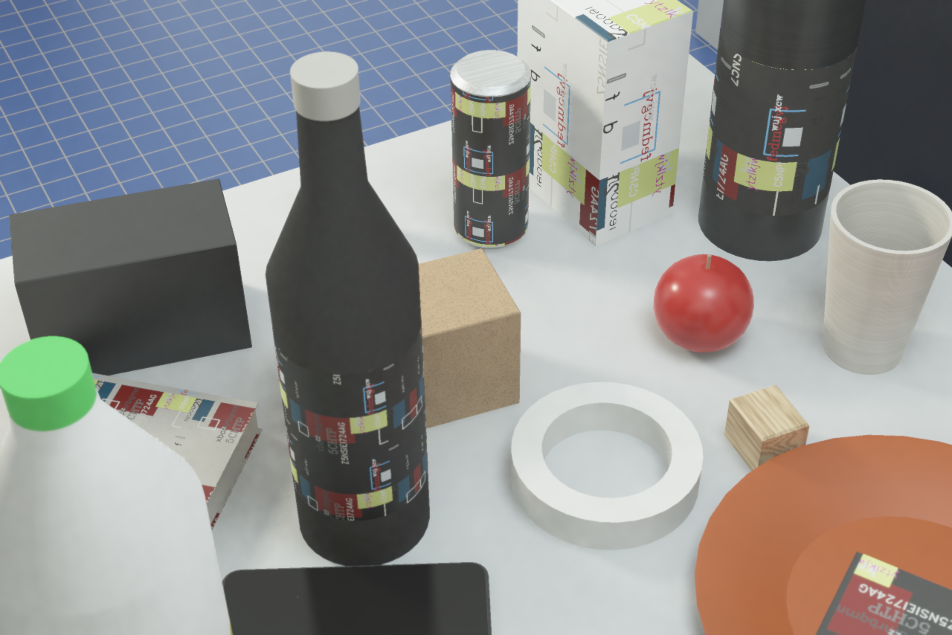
When the box near <605, 108> and the bottle near <348, 337> are compared by camera distance, the farther is the box.
Straight-line distance, the box near <605, 108> to the block near <764, 426>: 23.9 cm.
The real-world distance between point <724, 622> and the bottle near <348, 337> is approximately 25.3 cm.
From where the picture was taken, the block near <764, 426> is about 85.2 cm away.
Depth comparison of point <326, 43> and point <2, 432>: the farther is point <326, 43>.
